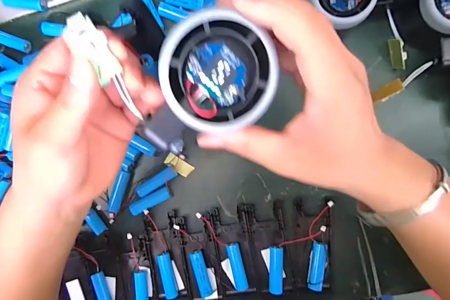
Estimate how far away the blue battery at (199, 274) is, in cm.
33.0
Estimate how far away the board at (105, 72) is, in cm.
15.2
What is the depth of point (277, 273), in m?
0.316
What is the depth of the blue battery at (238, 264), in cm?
32.8
